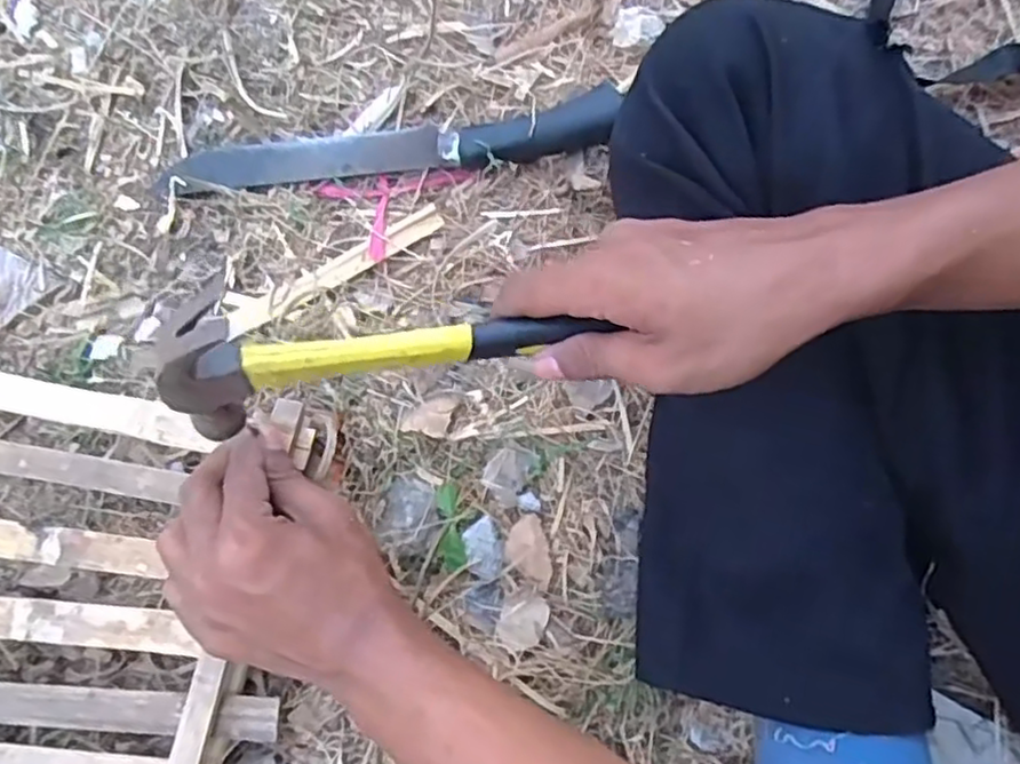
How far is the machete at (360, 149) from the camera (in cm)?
48.5
